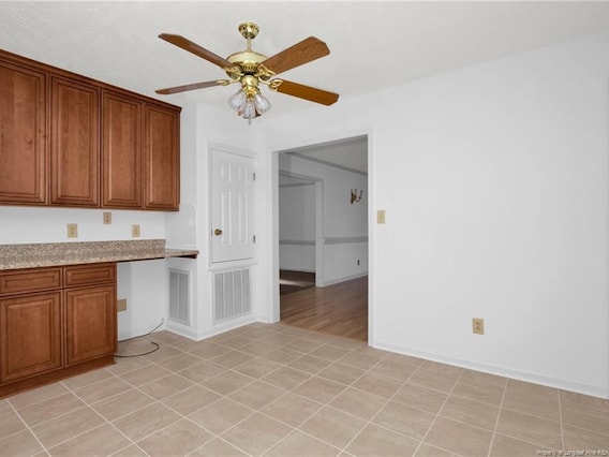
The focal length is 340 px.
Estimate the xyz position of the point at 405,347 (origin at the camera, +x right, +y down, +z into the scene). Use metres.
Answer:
(0.90, 1.05, 3.04)

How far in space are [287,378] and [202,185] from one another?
204 centimetres

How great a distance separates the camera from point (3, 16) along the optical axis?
2.06 m

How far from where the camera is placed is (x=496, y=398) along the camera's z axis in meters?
2.25

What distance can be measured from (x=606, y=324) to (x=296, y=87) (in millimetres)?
2518

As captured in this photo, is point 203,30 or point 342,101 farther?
point 342,101

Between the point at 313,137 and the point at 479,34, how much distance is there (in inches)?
69.7

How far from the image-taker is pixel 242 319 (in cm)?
394

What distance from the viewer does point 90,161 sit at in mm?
2969

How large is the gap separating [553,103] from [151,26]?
2722 mm

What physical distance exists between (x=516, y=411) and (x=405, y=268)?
1.28m

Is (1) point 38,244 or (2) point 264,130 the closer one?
(1) point 38,244

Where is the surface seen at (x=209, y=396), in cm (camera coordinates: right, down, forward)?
(-63, 112, 232)

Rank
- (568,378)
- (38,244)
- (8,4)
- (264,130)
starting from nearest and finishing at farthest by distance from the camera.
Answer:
(8,4)
(568,378)
(38,244)
(264,130)

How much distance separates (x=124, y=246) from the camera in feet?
11.3

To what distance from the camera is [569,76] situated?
2332 millimetres

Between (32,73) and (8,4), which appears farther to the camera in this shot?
(32,73)

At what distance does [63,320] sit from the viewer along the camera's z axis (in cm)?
255

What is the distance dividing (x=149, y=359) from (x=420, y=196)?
2698mm

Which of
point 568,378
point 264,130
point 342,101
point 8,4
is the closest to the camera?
point 8,4

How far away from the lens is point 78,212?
10.3 ft

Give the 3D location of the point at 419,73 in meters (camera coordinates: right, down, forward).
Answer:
(0.95, -1.28, 2.84)

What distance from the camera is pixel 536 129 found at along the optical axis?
2.44 m
